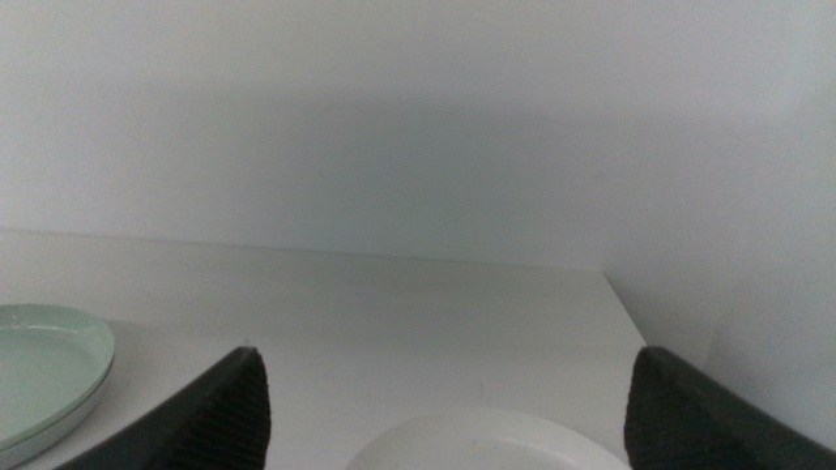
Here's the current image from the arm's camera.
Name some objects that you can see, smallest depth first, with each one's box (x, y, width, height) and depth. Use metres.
- white plate: [346, 409, 284, 61]; 0.383 m
- white plate: [0, 304, 115, 163]; 0.429 m

